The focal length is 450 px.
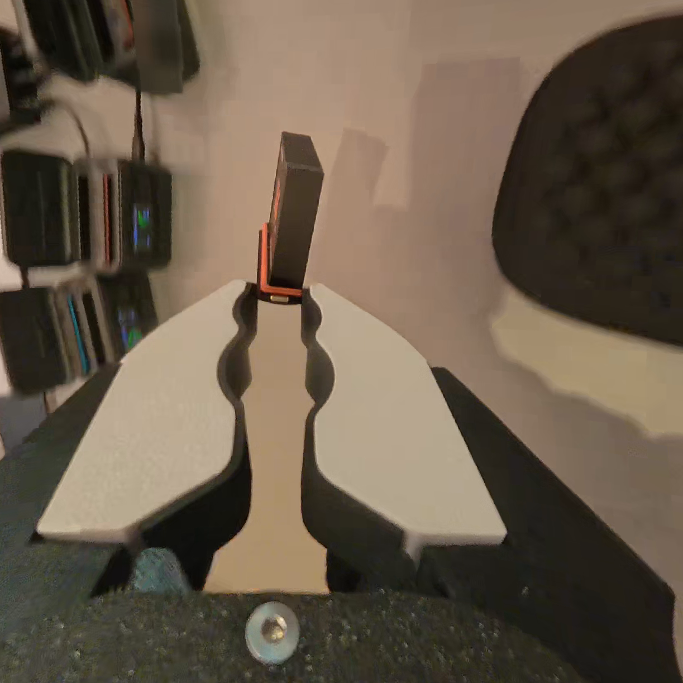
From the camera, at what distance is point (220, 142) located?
0.935ft

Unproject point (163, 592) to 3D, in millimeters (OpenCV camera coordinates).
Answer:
(-22, 30, 52)

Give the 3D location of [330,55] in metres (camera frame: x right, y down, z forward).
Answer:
(-0.008, -0.163, 0.250)

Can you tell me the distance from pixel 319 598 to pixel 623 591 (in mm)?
40

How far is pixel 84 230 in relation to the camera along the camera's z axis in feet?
0.930

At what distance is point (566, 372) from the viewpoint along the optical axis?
0.795ft

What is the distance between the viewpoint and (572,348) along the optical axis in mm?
239

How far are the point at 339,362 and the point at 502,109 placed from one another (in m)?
0.193

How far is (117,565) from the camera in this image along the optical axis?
58 millimetres

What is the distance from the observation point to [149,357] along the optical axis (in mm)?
91

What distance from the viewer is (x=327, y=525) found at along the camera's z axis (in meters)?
0.074

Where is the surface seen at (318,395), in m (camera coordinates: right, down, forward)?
(-0.006, 0.012, 0.101)

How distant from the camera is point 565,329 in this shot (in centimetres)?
23.8

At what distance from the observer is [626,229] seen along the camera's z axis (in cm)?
20.5
